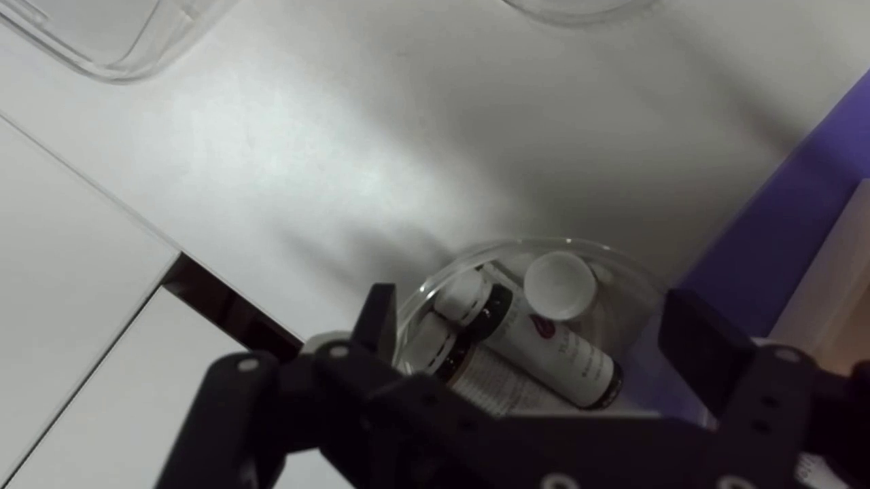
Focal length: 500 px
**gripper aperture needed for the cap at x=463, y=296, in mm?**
16 mm wide.

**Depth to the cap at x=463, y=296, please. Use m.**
The camera is 0.192 m from the cap at x=463, y=296.

